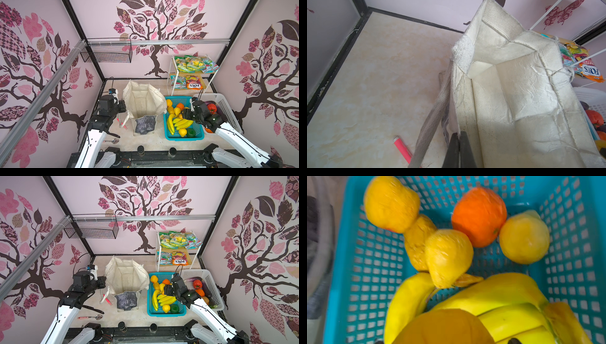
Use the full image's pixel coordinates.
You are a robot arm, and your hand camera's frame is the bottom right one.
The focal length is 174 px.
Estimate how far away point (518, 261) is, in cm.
20.2
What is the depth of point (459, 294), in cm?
21.8
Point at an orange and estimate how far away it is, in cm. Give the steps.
Location: (478, 216)
Edges: (461, 199), (499, 232)
Size in the image = sqrt((499 - 461)^2 + (232 - 199)^2) = 50 px
Actual size ≈ 5.9 cm
Distance = focal length * actual size / size in the image = 174 * 5.9 / 50 = 20.5 cm
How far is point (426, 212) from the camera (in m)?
0.28
